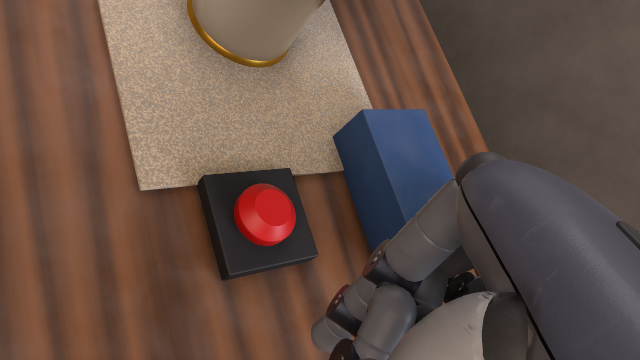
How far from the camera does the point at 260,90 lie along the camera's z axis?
1.584ft

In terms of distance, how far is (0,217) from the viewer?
0.32 metres

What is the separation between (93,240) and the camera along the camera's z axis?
34.6cm

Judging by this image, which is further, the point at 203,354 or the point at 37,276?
the point at 203,354

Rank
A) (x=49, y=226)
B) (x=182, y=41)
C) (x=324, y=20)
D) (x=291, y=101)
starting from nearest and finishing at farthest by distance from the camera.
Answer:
(x=49, y=226), (x=182, y=41), (x=291, y=101), (x=324, y=20)

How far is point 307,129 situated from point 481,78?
1.66m

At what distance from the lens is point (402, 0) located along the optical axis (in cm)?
70.9

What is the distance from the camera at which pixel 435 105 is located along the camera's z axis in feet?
2.10

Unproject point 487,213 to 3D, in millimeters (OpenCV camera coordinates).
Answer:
(39, 8, 113)

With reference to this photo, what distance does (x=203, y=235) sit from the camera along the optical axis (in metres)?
0.39

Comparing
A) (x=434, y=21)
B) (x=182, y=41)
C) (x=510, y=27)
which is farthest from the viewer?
(x=434, y=21)

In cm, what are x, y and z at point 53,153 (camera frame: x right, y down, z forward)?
(-19.7, -2.0, 35.7)

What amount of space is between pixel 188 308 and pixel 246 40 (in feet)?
0.82

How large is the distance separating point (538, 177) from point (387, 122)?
1.197 feet

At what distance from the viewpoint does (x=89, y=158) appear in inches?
14.55

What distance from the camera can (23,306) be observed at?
307mm

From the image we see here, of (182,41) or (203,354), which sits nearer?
(203,354)

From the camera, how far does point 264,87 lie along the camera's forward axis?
0.49 meters

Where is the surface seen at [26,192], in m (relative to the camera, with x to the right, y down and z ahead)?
(-0.204, 0.009, 0.337)

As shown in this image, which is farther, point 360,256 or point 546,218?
point 360,256

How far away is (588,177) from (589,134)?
0.485 ft
